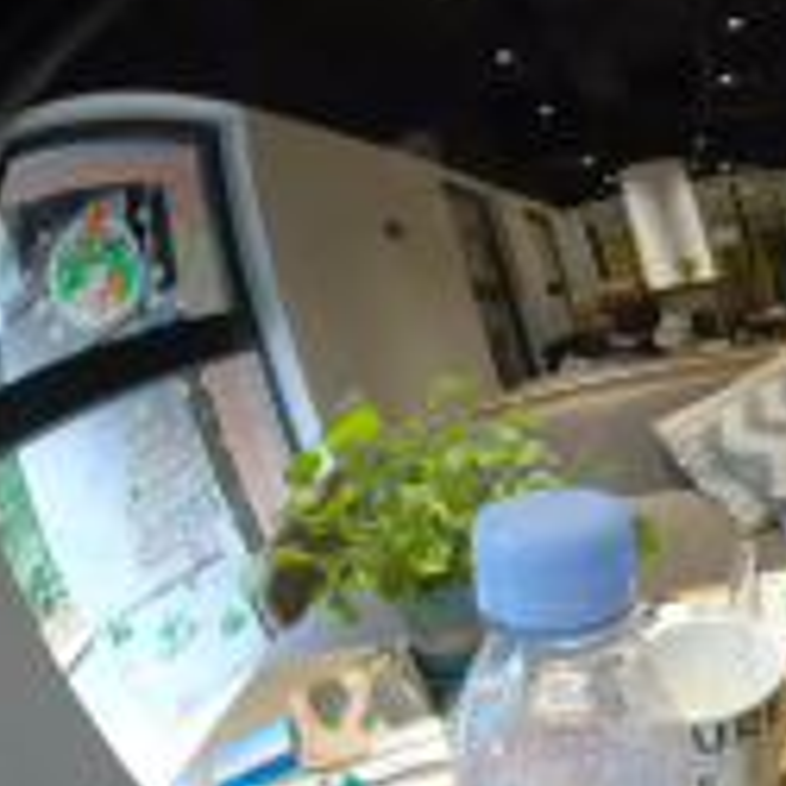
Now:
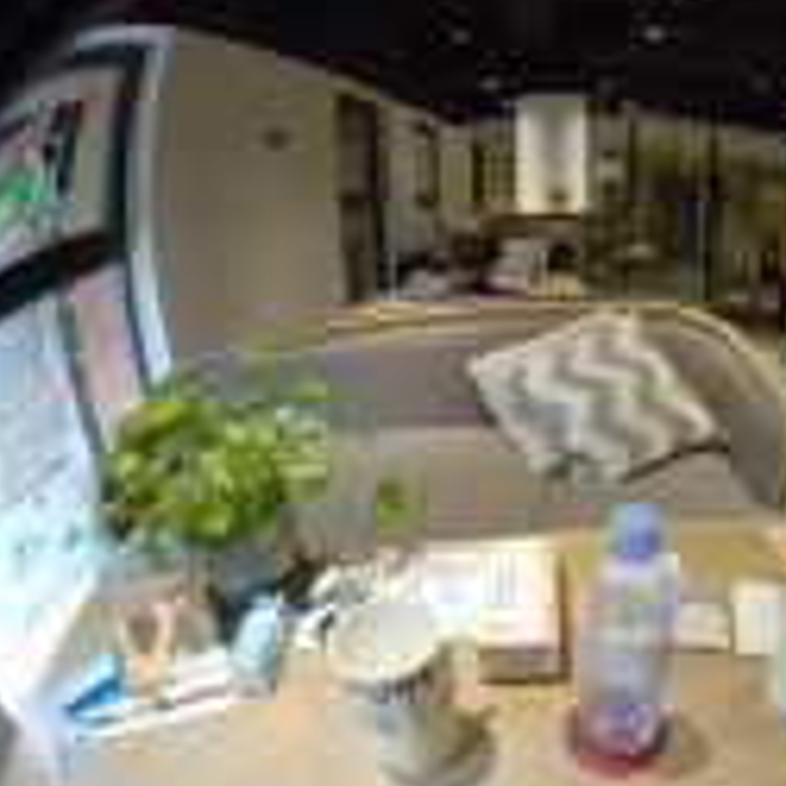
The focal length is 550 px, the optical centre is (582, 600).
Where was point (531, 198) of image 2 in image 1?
[659, 272]
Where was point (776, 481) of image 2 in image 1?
out of view
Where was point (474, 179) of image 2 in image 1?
[596, 263]
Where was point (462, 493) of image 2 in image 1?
[672, 556]
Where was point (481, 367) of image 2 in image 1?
[669, 427]
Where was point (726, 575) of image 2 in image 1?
out of view
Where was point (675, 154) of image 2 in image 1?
[779, 208]
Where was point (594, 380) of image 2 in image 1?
out of view
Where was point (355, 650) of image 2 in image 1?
[650, 693]
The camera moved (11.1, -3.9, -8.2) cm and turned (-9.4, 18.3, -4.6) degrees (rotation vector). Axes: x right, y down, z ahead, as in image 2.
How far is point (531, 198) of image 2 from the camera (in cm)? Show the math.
Match in image 1: (659, 272)
Lens distortion: too large to triangulate
Depth ≈ 387.7 cm
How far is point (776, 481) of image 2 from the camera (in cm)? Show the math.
Match in image 1: out of view, so can't triangulate
Depth ≈ 116.5 cm
